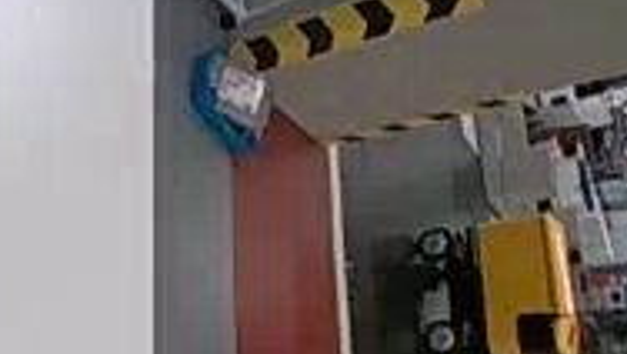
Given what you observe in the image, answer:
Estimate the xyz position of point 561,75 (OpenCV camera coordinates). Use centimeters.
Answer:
(82.7, -33.8, 266.7)

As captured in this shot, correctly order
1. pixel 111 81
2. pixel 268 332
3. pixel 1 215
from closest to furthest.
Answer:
pixel 1 215 < pixel 111 81 < pixel 268 332

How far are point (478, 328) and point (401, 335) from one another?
0.489 metres

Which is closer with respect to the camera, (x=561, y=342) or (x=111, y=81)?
(x=111, y=81)

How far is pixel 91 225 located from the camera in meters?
0.413

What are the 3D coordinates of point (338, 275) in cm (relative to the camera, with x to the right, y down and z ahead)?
(9.3, 41.3, 304.6)

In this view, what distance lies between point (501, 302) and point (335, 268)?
3.961 ft

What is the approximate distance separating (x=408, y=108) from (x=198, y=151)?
97.9 cm

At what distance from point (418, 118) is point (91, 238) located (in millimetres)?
2568

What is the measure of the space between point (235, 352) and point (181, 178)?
544 millimetres

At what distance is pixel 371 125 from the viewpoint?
9.613 feet

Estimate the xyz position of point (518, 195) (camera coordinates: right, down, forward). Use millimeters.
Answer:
(1802, 185, 6894)

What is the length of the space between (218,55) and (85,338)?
6.243 ft

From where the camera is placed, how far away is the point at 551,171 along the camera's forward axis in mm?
6966

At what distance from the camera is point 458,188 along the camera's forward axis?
5695 mm

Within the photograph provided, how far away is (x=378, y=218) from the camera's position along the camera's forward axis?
3.722 metres

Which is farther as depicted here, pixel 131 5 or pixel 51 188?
pixel 131 5

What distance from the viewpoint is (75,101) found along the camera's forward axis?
42.5 cm

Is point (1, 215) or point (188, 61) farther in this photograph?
point (188, 61)

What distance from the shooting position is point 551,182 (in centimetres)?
693.3

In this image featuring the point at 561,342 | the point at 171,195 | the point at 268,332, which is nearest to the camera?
the point at 171,195

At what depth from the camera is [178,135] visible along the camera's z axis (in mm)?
2059

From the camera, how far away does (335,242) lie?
10.140ft
